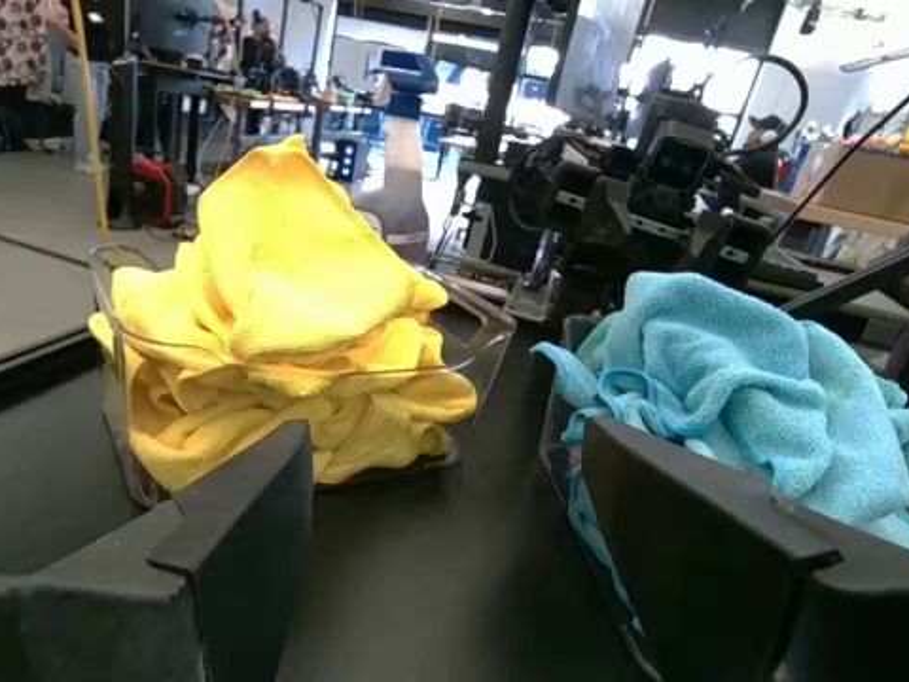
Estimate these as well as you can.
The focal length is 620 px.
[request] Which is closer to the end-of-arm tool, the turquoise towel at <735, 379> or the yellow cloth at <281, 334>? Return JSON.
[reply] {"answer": "yellow cloth"}
